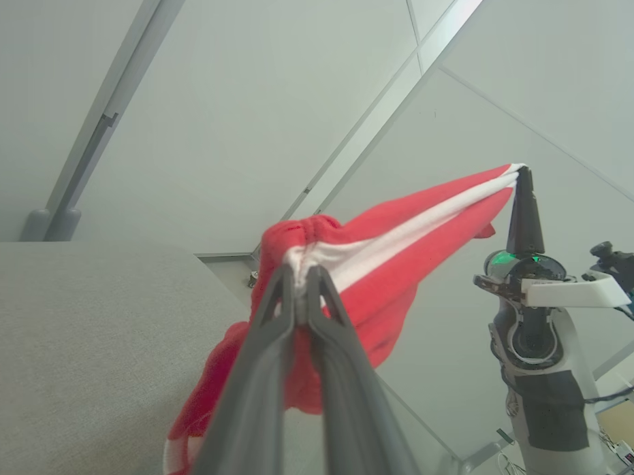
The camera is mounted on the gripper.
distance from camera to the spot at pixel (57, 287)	42.8 cm.
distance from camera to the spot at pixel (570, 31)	106.5 cm.
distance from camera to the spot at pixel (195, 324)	55.2 cm.
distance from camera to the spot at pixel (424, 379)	116.3 cm.
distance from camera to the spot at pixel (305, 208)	158.8 cm.
